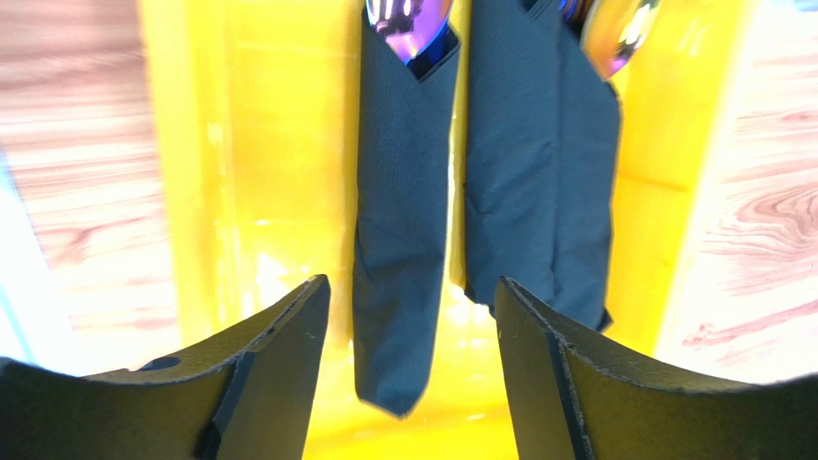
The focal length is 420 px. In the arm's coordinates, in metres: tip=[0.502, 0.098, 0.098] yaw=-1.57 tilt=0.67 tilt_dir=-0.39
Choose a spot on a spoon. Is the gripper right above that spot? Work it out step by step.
Spoon: pixel (407, 21)
Spot straight below the gripper: (378, 241)
Offset right in the picture ≈ 0.014 m
Offset up in the picture ≈ 0.100 m
Picture right, in the arm's axes = (cos(yaw), sin(yaw)) = (cos(-1.57), sin(-1.57)) = (0.001, -1.000)
Picture up, in the arm's axes = (-sin(yaw), cos(yaw)) = (1.000, 0.001)
Move = offset right × picture right + offset up × picture up = 0.014 × (0.001, -1.000) + 0.100 × (1.000, 0.001) = (0.100, -0.014) m
Target = tip + move = (0.502, 0.098) + (0.100, -0.014) = (0.602, 0.084) m
Length of the move = √(0.100² + (-0.014)²) = 0.101 m
Lined up (within 0.02 m)? 0.101 ≥ 0.02, so no
